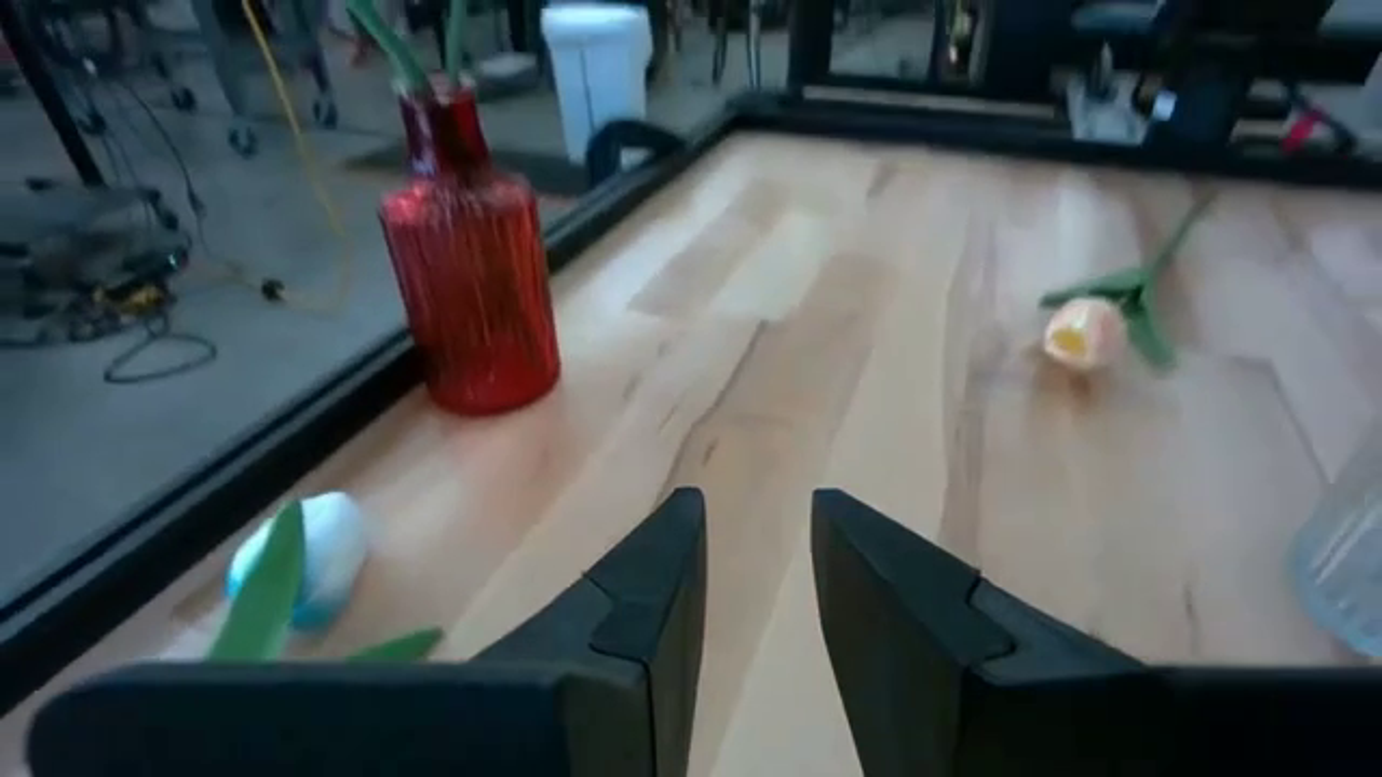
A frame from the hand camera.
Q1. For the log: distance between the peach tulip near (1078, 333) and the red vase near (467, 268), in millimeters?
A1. 252 millimeters

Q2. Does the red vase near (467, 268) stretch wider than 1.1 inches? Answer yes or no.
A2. Yes

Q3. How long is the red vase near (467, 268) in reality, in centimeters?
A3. 11.8 centimeters

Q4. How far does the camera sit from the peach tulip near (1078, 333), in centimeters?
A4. 29.6 centimeters

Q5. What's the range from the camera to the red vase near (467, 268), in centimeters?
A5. 26.0 centimeters

